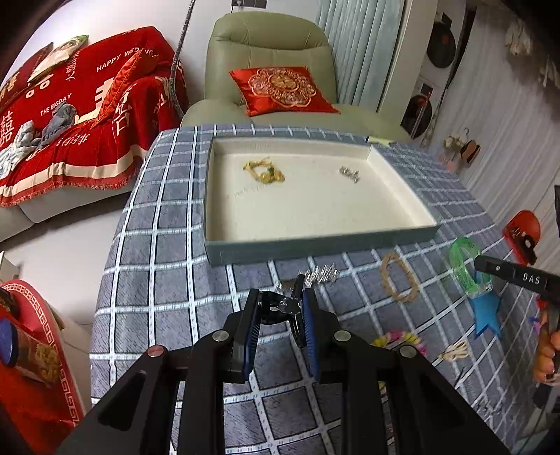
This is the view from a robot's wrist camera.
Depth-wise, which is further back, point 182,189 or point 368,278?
point 182,189
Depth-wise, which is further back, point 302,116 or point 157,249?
point 302,116
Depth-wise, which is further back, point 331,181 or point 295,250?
point 331,181
